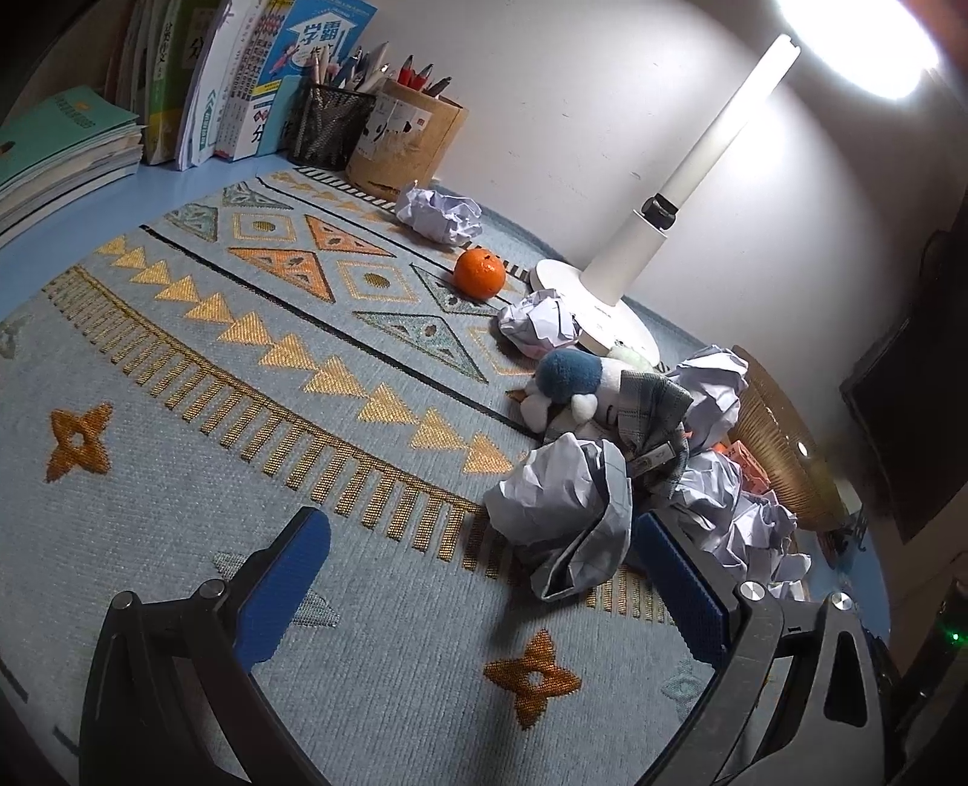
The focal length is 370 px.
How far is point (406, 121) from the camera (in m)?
0.266
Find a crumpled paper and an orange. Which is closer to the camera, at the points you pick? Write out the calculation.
Crumpled paper: pixel (563, 514), depth ≈ 12.5 cm
Orange: pixel (480, 274), depth ≈ 25.2 cm
Compare the depths: 12.5 < 25.2
Closer to the camera: crumpled paper
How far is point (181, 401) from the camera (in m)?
0.114
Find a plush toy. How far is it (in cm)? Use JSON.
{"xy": [581, 387], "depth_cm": 18.7}
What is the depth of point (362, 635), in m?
0.100
